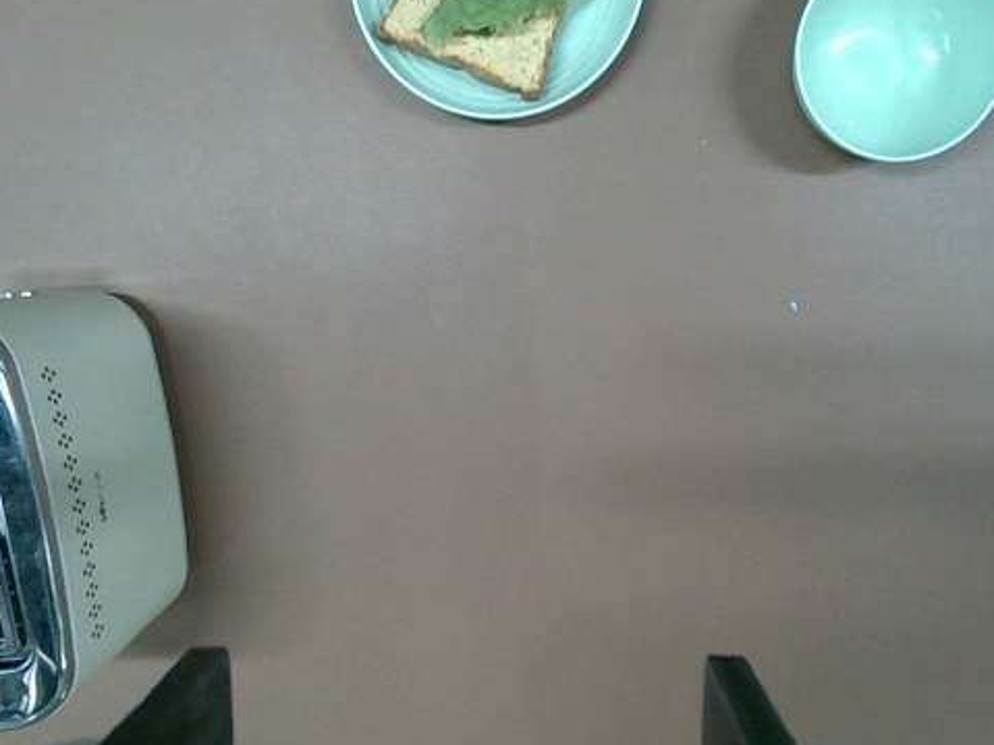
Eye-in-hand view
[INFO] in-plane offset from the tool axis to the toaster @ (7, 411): Left 26.6 centimeters / up 3.0 centimeters.
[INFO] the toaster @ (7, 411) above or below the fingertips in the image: Above.
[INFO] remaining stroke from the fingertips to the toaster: 26.9 centimeters.
